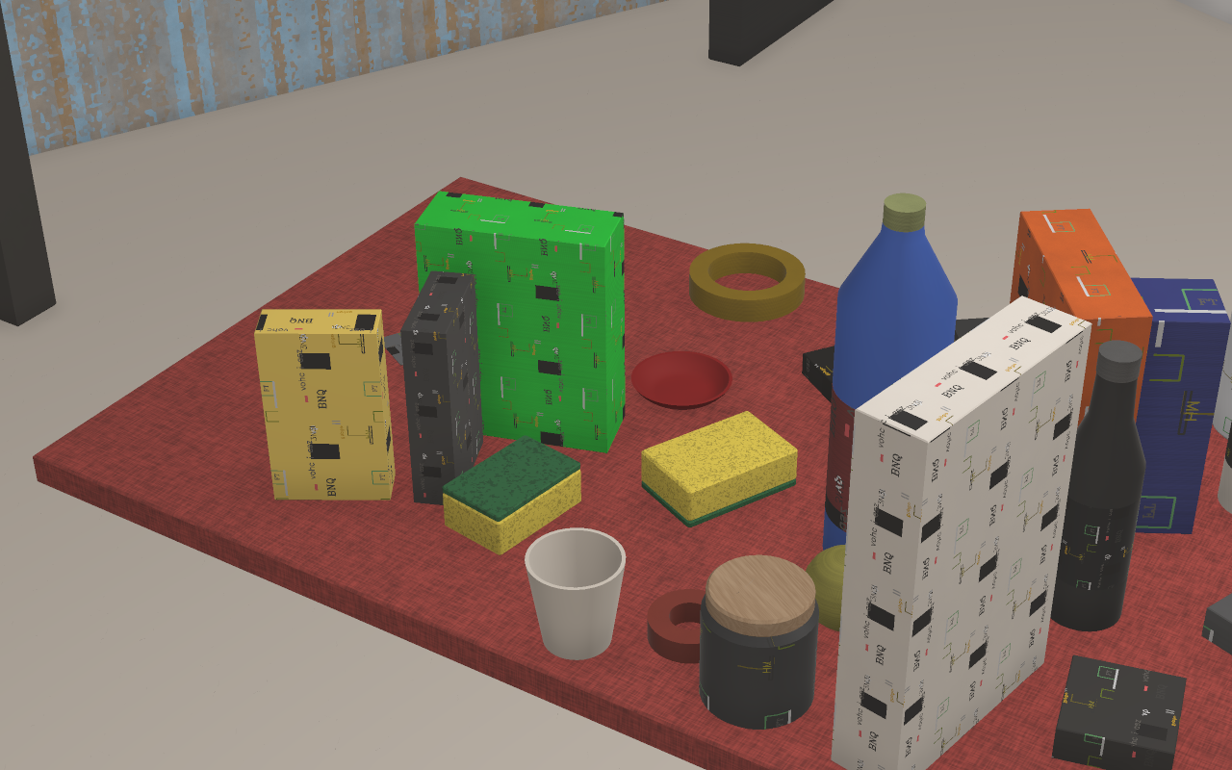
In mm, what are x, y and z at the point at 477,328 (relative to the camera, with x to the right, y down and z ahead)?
(-116, -47, 1675)

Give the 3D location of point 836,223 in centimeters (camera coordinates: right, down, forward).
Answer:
(43.1, -31.5, 388.4)

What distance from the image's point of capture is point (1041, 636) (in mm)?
1453

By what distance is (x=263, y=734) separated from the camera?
2678 millimetres

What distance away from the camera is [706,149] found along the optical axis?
4163 mm

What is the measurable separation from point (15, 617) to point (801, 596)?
181.8 cm

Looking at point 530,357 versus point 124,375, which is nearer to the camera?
point 530,357

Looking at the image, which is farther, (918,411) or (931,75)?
(931,75)

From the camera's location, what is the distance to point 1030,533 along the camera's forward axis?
1368mm

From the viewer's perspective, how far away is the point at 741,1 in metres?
4.43

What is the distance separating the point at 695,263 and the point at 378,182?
2202 millimetres

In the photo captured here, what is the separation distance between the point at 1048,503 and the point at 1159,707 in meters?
0.17

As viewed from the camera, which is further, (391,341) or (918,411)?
(391,341)

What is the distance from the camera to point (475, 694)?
2743mm

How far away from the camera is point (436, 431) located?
1.61 m

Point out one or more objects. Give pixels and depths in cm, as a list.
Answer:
- box (325, 403): 160.3 cm
- cup (576, 609): 144.7 cm

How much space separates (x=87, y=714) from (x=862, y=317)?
1.64 metres

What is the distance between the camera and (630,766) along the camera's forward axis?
262.2 cm
